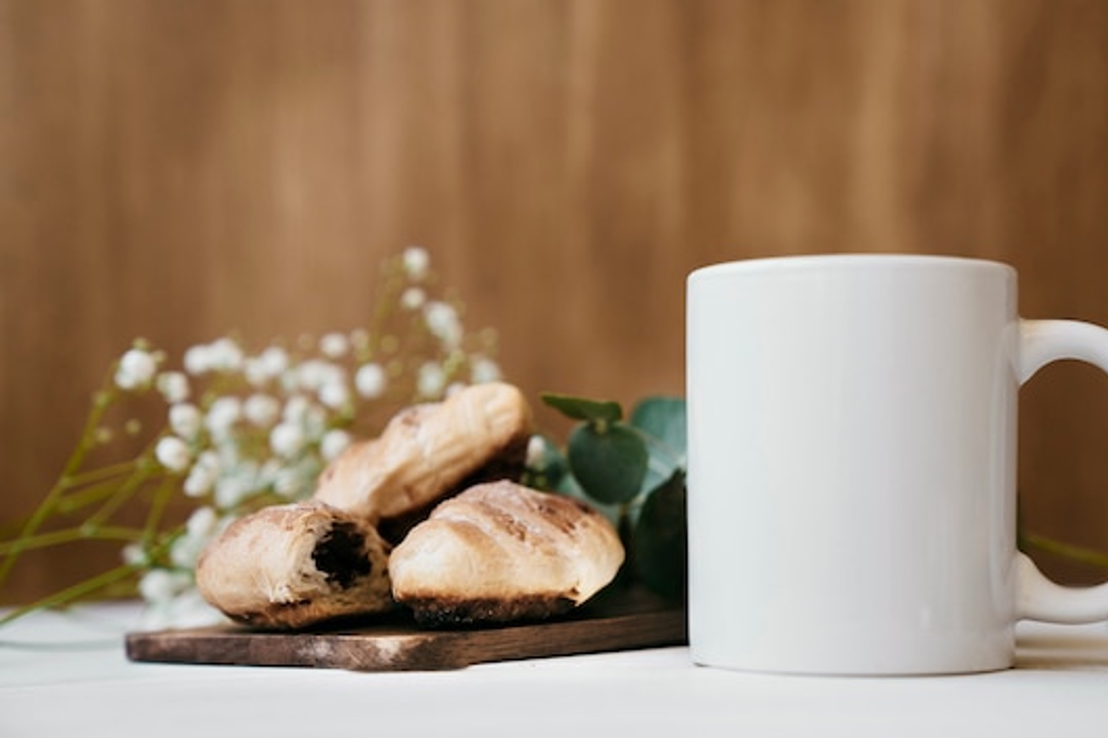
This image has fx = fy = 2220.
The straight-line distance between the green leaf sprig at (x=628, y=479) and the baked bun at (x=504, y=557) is 9.7 centimetres.
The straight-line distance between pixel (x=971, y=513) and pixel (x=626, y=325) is 41.1 centimetres.
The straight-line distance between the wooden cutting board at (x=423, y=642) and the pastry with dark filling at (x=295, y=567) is 4.3 centimetres.
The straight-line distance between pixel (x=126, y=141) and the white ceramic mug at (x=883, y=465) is 46.0 centimetres.
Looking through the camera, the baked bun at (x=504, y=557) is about 59.4 centimetres away.
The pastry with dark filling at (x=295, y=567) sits 59.8 centimetres from the camera.
